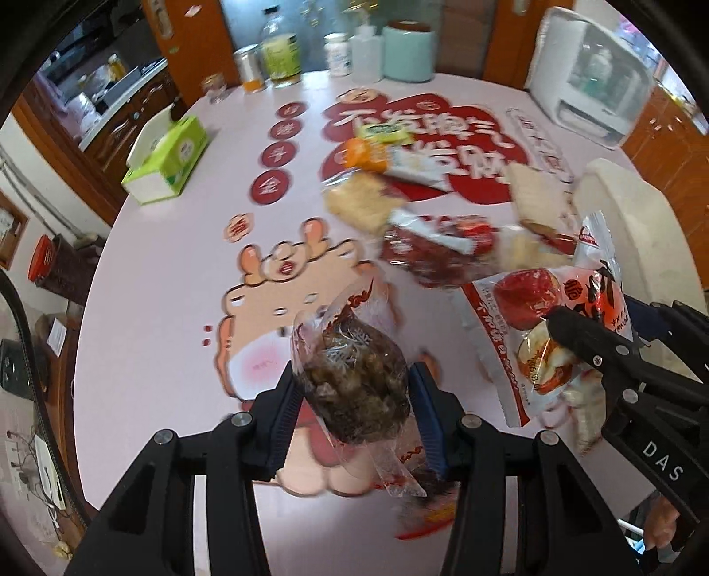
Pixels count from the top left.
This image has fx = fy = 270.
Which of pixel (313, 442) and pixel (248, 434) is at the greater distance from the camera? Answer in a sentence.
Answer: Comparing pixel (313, 442) with pixel (248, 434), the object at greater depth is pixel (313, 442).
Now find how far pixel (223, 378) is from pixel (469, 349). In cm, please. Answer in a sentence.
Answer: In the real scene, pixel (469, 349) and pixel (223, 378) are separated by 22.1 cm, point to point.
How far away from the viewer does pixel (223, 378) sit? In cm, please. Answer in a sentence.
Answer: The range from the camera to pixel (223, 378) is 22.1 cm.
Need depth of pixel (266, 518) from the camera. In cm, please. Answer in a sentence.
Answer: The camera's distance to pixel (266, 518) comes out to 17.3 cm.
